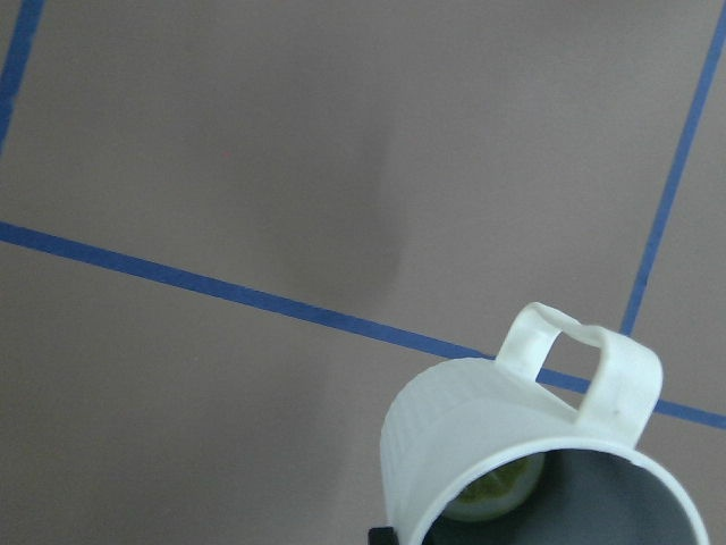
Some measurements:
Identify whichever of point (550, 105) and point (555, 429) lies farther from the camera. point (550, 105)
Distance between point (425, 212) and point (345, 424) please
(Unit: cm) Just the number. 14.0
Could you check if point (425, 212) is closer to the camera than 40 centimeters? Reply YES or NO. YES
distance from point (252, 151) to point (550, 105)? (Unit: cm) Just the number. 18.8
